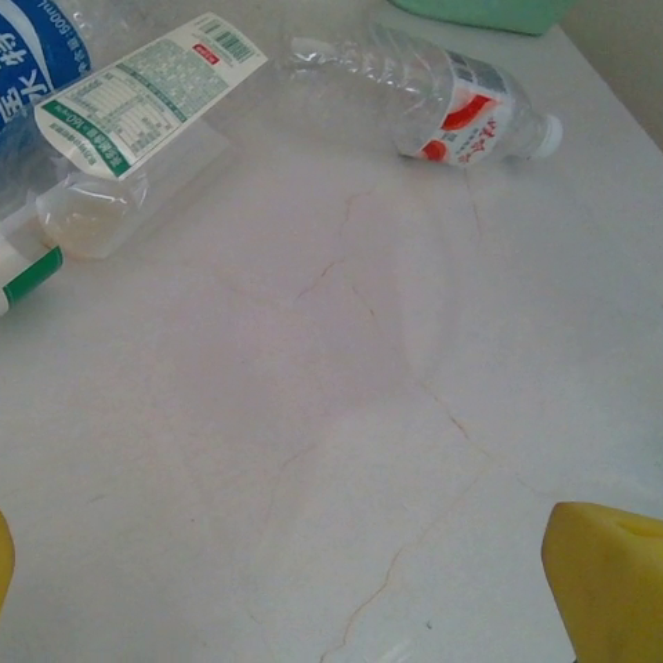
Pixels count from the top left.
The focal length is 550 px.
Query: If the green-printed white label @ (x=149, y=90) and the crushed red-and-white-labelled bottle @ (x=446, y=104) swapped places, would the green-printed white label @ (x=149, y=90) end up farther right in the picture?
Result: yes
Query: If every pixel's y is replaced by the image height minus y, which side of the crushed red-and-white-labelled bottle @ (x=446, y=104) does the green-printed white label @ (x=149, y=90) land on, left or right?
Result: left
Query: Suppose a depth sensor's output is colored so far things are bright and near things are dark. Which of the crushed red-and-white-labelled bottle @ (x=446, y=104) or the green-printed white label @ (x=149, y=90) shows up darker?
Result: the green-printed white label
